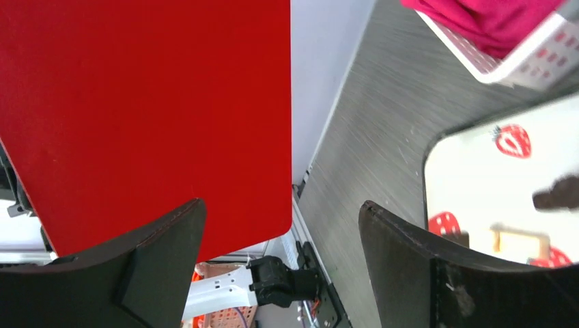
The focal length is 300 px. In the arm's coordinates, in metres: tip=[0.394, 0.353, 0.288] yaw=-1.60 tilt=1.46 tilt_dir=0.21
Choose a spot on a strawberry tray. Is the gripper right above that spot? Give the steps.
Strawberry tray: at (503, 160)
Where the gripper would land: (567, 243)
Gap right in the image ≈ -0.024 m
Gap up in the image ≈ 0.090 m
Image right, in the arm's axes = (cos(yaw), sin(yaw)) = (cos(-1.60), sin(-1.60)) = (-0.029, -1.000)
Image up, in the arm's axes = (-sin(yaw), cos(yaw)) = (1.000, -0.029)
Move = gap right * image right + gap up * image up = -0.024 * (-0.029, -1.000) + 0.090 * (1.000, -0.029) = (0.091, 0.021) m
New position = tip + move = (0.394, 0.353) + (0.091, 0.021) = (0.485, 0.374) m
Distance to move = sqrt(0.091^2 + 0.021^2) = 0.093 m
Lined up (within 0.02 m)? 0.093 >= 0.02, so no
